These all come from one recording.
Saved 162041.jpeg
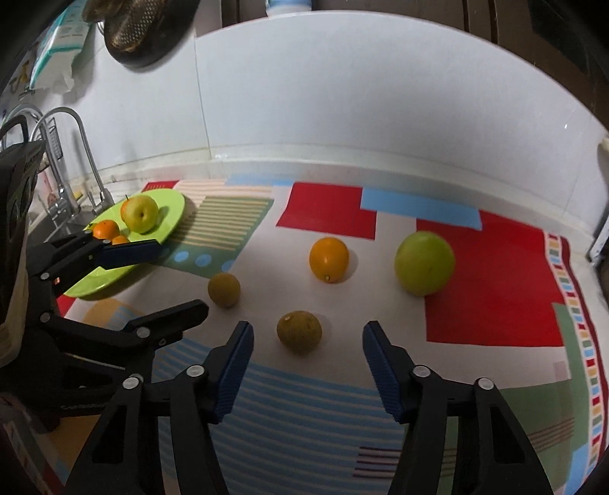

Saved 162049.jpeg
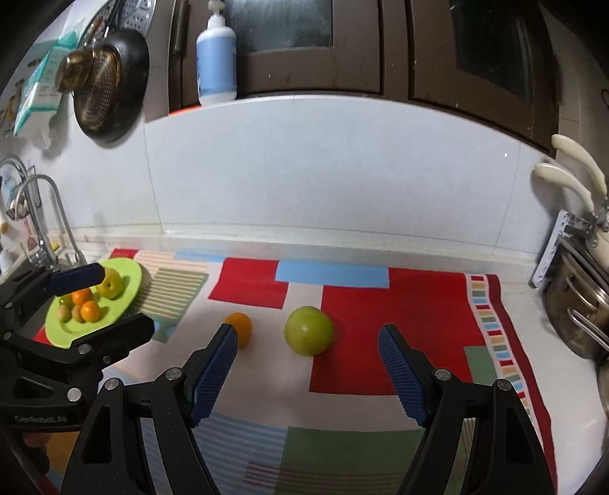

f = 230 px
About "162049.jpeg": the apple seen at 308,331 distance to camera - 0.21 m.
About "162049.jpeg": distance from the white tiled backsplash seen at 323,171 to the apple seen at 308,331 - 0.20 m.
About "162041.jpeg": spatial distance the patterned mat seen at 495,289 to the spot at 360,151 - 0.22 m.
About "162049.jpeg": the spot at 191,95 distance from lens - 0.29 m.
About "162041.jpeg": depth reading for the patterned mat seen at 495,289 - 0.17 m.
